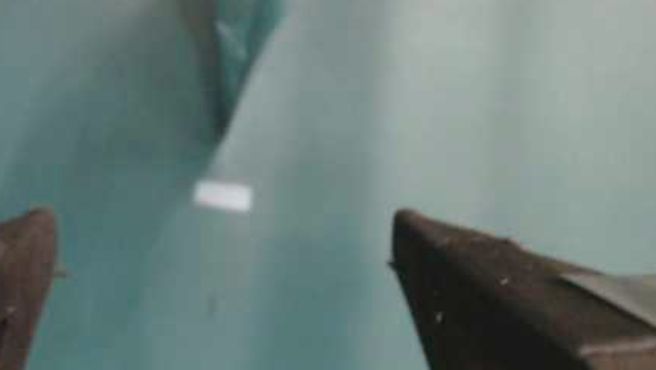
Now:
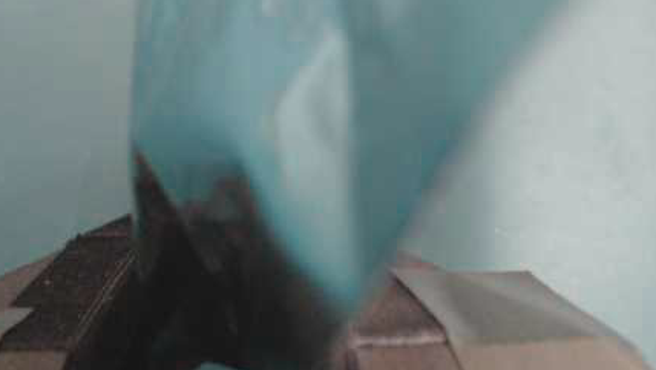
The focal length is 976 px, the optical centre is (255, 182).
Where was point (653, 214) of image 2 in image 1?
[486, 20]
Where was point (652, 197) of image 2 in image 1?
[487, 12]
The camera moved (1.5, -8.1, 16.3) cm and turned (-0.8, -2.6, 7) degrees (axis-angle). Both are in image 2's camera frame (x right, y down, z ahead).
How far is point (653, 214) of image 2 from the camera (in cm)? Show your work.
In image 1: (486, 20)
Lens distortion: small
Without the rotation = (486, 20) rotated by (0.8, 2.6, -7) degrees = (511, -26)
Disparity in y = -26 - 214 = -240 px
Pixels from centre = -26 - 182 = -208 px
Depth = (focal length * move down - pixels from centre * move ahead) / disparity = (976 * (-8.1) - (-208) * 16.3) / (-240) = (-7905.6 - (-3390.4)) / (-240) = -4515.2 / (-240) = 18.8 cm
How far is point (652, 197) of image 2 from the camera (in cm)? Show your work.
In image 1: (487, 12)
Lens distortion: small
Without the rotation = (487, 12) rotated by (0.8, 2.6, -7) degrees = (511, -34)
Disparity in y = -34 - 197 = -231 px
Pixels from centre = -34 - 182 = -216 px
Depth = (focal length * move down - pixels from centre * move ahead) / disparity = (976 * (-8.1) - (-216) * 16.3) / (-231) = (-7905.6 - (-3520.8)) / (-231) = -4384.8 / (-231) = 19.0 cm
